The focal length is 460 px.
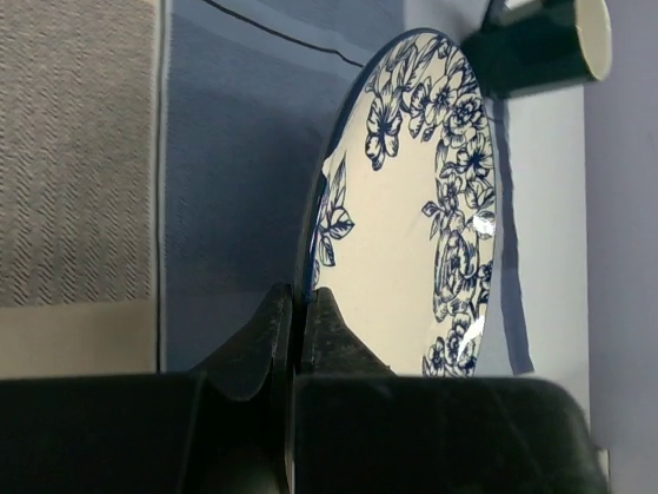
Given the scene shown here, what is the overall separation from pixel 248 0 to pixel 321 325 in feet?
0.756

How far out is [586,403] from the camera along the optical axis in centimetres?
68.3

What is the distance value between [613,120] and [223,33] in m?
0.684

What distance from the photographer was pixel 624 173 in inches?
27.67

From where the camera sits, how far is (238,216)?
0.845 feet

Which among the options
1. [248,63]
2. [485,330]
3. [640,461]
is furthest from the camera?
[640,461]

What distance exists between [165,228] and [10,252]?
67mm

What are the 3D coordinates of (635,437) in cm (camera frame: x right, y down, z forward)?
(46.3, 28.8, 69.6)

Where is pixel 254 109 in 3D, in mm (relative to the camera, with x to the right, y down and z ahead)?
(-43, -80, 267)

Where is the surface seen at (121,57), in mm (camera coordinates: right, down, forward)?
(-97, -89, 213)

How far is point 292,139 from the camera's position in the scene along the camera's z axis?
28.6 centimetres

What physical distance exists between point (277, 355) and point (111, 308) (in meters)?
0.151

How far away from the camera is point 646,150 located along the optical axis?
2.239 ft

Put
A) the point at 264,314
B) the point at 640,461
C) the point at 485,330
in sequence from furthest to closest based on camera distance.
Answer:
the point at 640,461 > the point at 485,330 > the point at 264,314

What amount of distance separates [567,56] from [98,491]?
42.8cm

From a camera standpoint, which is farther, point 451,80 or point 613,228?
point 613,228

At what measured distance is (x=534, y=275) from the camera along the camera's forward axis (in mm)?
542

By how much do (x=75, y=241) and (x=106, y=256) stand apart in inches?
0.57

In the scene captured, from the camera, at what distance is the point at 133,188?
217 millimetres

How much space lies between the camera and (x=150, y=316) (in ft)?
0.731

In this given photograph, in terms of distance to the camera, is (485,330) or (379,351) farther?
(485,330)

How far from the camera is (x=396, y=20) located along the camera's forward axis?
0.364 metres

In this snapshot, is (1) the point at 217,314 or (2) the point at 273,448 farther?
(1) the point at 217,314
